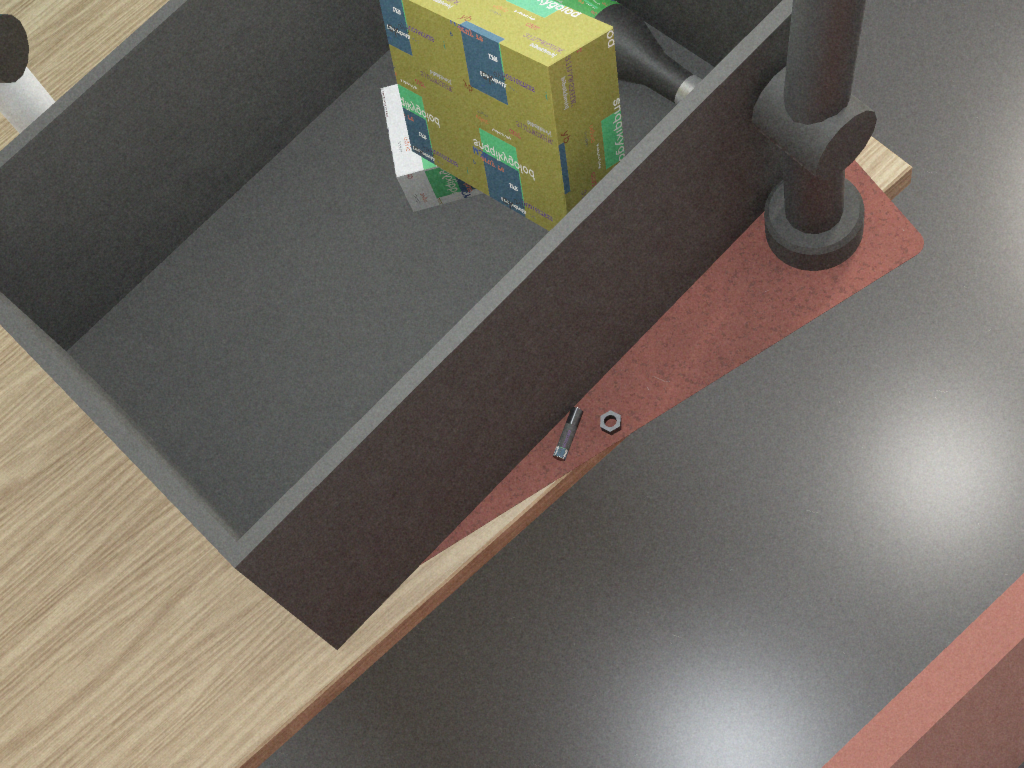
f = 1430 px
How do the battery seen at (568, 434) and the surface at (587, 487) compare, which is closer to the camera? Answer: the battery seen at (568, 434)
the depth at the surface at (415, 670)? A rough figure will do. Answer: 2042 millimeters
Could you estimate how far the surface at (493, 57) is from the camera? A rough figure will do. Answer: 1019 millimeters
